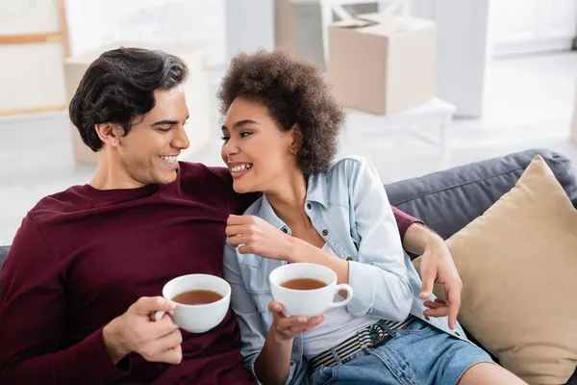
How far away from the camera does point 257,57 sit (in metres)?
1.67

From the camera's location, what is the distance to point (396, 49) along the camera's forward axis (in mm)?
3428

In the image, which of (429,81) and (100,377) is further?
(429,81)

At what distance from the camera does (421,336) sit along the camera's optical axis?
1575 millimetres

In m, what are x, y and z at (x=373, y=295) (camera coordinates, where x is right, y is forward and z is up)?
(0.17, 1.47, -0.20)

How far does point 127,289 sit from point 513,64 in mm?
5112

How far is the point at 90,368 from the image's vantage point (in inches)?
51.1

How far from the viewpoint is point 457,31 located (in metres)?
4.64

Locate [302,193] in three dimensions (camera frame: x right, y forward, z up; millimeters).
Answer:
(31, 1646, -3)

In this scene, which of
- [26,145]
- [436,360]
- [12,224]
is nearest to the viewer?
[436,360]

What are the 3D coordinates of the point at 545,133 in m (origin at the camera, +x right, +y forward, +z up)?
(1.53, 4.41, 0.35)

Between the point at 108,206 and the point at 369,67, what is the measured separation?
2245 mm

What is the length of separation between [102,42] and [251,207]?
4.04 metres

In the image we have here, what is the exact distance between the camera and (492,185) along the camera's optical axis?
203 cm

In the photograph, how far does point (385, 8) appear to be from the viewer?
4520 millimetres

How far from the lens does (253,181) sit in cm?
156

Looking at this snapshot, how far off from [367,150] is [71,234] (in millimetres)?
3040

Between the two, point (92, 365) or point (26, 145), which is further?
point (26, 145)

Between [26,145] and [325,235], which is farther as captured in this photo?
[26,145]

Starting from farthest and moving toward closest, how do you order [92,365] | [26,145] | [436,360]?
[26,145], [436,360], [92,365]

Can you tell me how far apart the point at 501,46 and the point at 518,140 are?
2028mm

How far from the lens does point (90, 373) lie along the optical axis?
1.30m

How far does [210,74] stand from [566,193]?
4017mm
